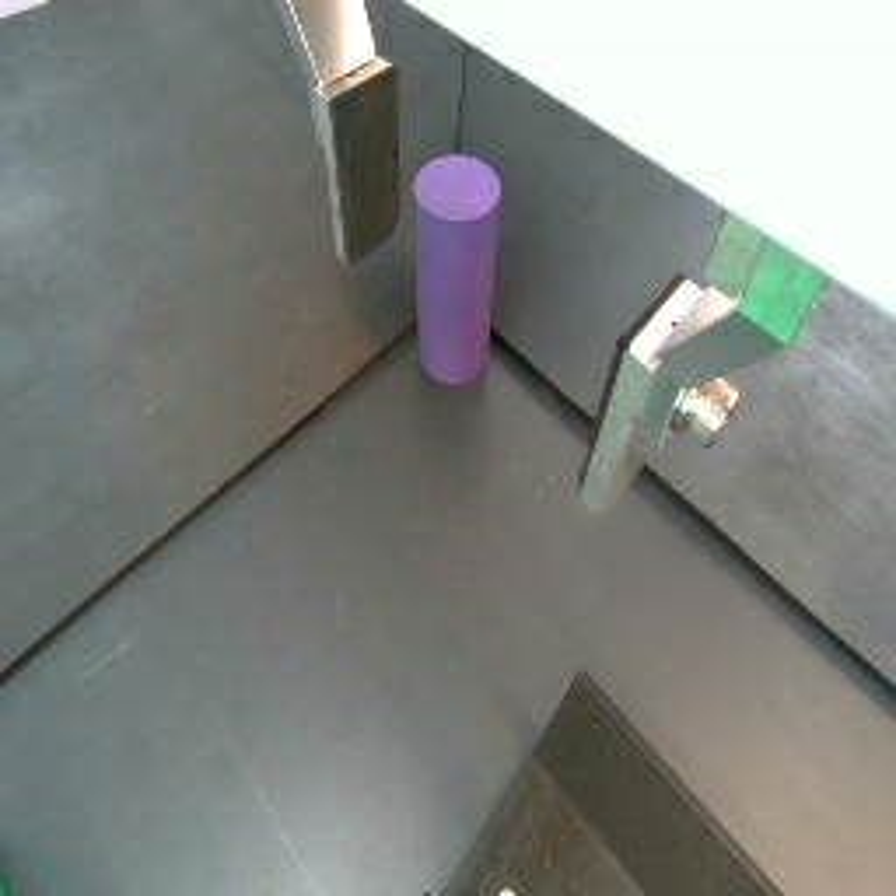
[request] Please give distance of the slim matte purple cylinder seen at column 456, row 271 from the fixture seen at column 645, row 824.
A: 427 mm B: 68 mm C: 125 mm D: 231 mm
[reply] D: 231 mm
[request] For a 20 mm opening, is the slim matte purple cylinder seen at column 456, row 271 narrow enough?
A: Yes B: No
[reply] B: No
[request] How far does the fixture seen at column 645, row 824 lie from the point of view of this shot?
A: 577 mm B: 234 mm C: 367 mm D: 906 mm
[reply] B: 234 mm
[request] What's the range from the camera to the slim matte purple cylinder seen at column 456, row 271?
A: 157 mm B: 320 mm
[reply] B: 320 mm
